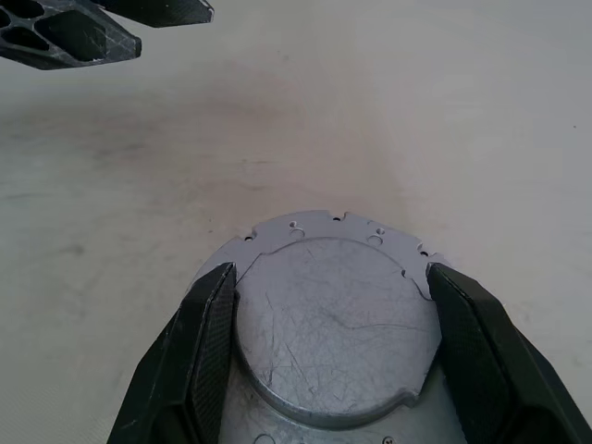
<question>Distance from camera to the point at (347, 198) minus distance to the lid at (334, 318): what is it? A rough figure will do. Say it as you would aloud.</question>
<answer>Fifty-eight millimetres.</answer>
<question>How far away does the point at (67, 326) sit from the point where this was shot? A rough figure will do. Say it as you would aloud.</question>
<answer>One hundred fourteen millimetres.</answer>
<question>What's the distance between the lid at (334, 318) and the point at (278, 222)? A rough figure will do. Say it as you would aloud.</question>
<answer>Thirty-seven millimetres.</answer>
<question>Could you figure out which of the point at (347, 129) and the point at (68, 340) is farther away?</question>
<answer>The point at (347, 129).</answer>
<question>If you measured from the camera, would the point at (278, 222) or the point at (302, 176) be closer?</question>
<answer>The point at (278, 222).</answer>
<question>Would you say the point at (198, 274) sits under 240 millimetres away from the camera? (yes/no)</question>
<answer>Yes.</answer>
